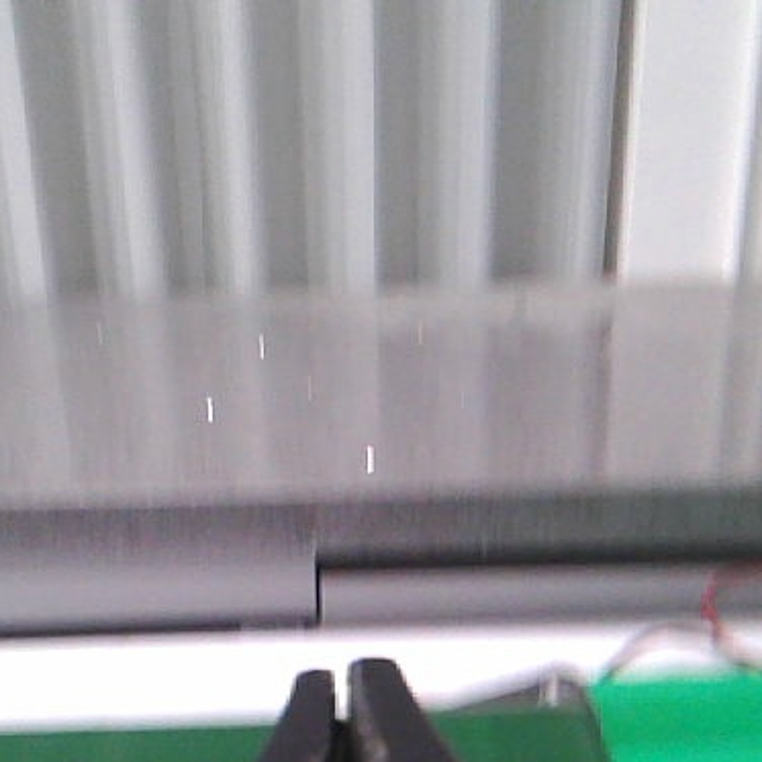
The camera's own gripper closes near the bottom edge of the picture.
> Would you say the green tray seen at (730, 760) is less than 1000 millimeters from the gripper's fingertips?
Yes.
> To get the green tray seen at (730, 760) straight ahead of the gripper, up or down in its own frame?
Down.
